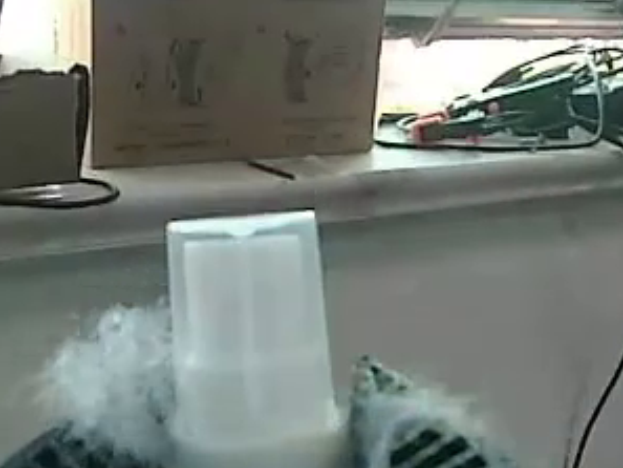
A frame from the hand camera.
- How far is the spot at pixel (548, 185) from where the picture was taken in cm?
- About 57.2cm
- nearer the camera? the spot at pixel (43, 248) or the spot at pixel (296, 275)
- The spot at pixel (296, 275)
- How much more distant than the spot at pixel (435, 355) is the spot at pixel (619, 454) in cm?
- About 11.6cm
